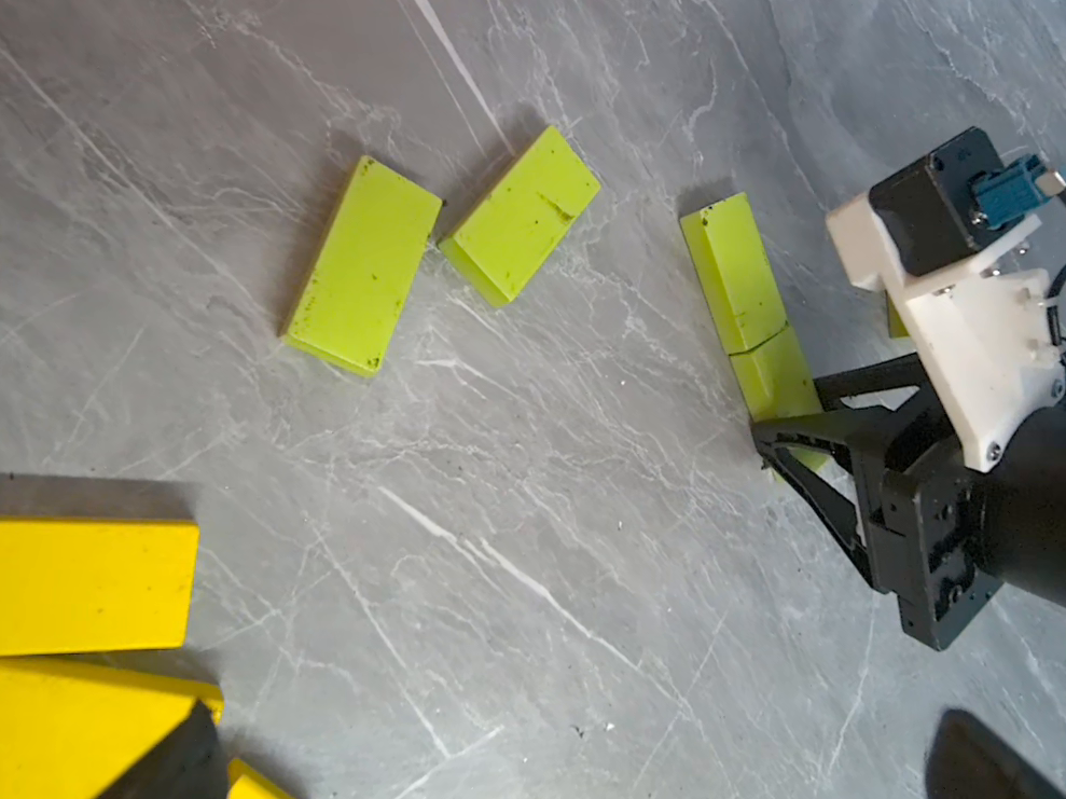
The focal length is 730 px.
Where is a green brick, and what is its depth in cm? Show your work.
Position in the image: (515, 225)
Endpoints: (469, 279), (580, 159)
Apparent size = sqrt((580 - 469)**2 + (279 - 159)**2) = 163 px
True size ~ 6.2 cm
Distance = focal length * true size / apparent size = 730 * 6.2 / 163 = 27.8 cm
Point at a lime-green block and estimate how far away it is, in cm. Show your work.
Position in the image: (350, 306)
Endpoints: (327, 360), (404, 178)
Apparent size = sqrt((404 - 327)**2 + (360 - 178)**2) = 198 px
True size ~ 6.0 cm
Distance = focal length * true size / apparent size = 730 * 6.0 / 198 = 22.1 cm
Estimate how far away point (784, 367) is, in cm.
31.9
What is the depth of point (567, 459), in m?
0.27
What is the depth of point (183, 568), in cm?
19.3
